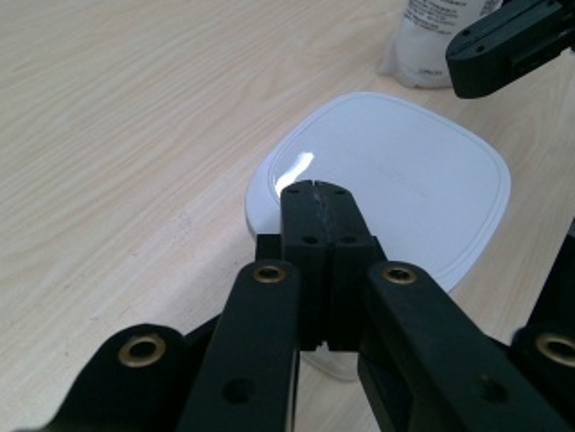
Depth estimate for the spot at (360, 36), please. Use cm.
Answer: Close to 39.3 cm.
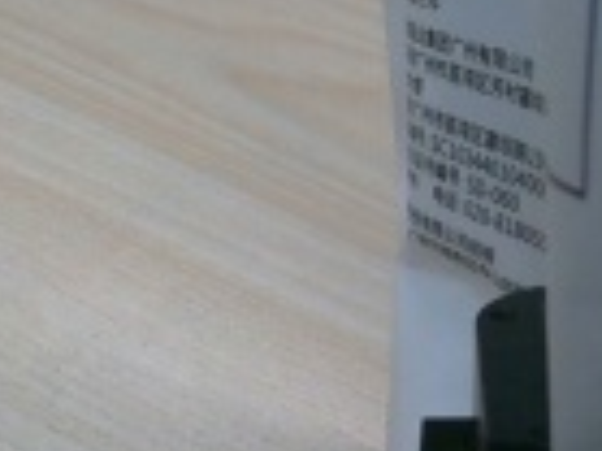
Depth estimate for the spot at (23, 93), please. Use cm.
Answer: Close to 22.6 cm.
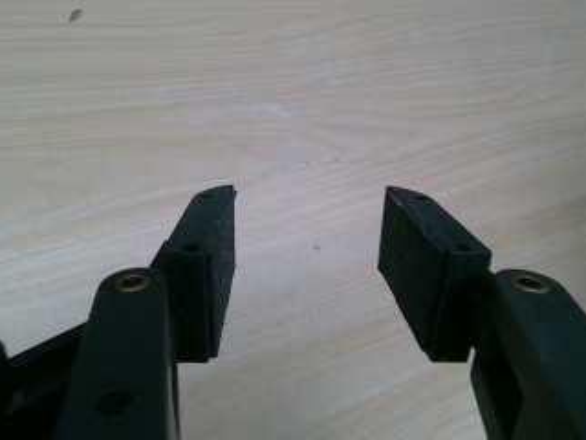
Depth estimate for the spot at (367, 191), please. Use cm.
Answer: Close to 22.9 cm.
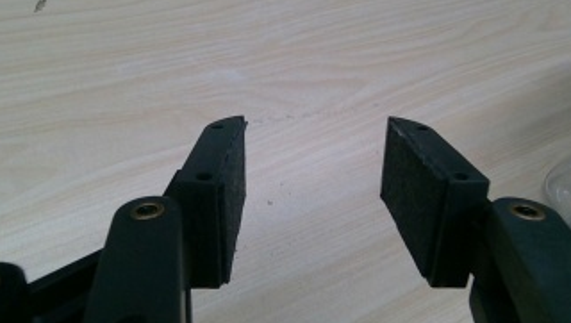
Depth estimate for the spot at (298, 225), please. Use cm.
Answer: Close to 20.6 cm.
